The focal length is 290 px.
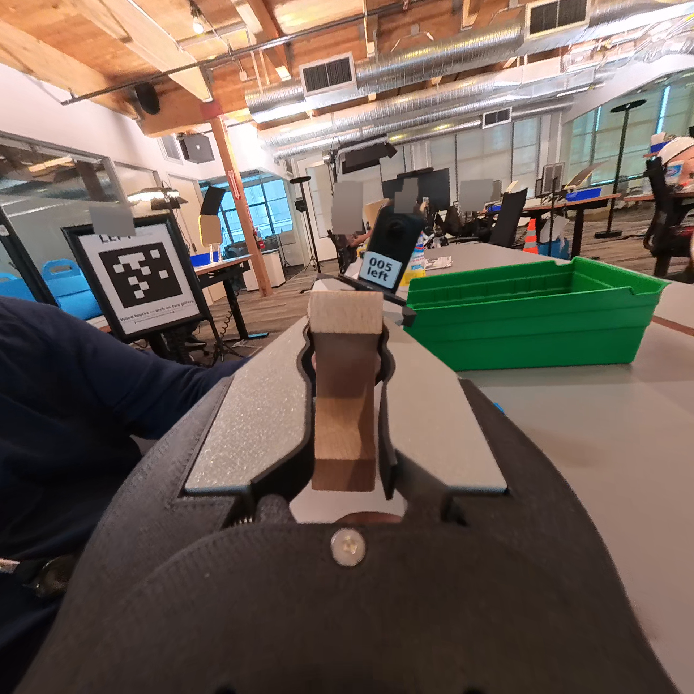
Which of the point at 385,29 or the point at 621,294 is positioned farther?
the point at 385,29

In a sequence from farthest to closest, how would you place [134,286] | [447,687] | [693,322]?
[134,286], [693,322], [447,687]

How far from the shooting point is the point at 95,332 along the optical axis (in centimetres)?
38.8

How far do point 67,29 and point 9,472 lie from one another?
509.5 cm

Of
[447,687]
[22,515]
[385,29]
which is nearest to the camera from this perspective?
[447,687]

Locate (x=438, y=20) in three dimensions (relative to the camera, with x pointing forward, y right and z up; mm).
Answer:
(3799, 1200, 4260)

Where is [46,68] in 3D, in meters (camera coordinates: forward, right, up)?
(3.151, -3.252, 3.014)

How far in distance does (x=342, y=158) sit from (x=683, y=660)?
185.9cm

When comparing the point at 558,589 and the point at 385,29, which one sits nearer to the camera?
the point at 558,589

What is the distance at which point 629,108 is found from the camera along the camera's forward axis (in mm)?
4349

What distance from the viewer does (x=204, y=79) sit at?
3.89m

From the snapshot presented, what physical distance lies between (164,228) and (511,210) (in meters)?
2.22

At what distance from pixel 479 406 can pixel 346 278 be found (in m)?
0.21

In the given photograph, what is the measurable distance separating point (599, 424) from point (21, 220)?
5086 mm

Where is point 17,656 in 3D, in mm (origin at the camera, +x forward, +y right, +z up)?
(218, -247, -232)

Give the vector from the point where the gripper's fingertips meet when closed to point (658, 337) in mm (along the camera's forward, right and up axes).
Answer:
(255, 436, -2)

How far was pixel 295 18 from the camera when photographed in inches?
136.48

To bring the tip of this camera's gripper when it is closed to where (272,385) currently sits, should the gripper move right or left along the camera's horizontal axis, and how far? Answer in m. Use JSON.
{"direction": "left", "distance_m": 0.023}

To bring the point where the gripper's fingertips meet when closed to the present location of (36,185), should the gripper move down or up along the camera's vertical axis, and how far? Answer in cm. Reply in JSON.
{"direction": "up", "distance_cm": 188.0}

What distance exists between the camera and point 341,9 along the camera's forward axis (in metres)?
3.47

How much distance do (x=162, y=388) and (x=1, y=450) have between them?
0.498 ft

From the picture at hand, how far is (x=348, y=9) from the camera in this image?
136.67 inches

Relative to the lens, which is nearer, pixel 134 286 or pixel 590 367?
pixel 590 367

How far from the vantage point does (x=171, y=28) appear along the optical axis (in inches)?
129.32

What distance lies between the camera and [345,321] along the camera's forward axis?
0.12 metres

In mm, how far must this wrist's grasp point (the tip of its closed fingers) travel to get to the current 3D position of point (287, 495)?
96

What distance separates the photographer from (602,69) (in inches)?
195.12
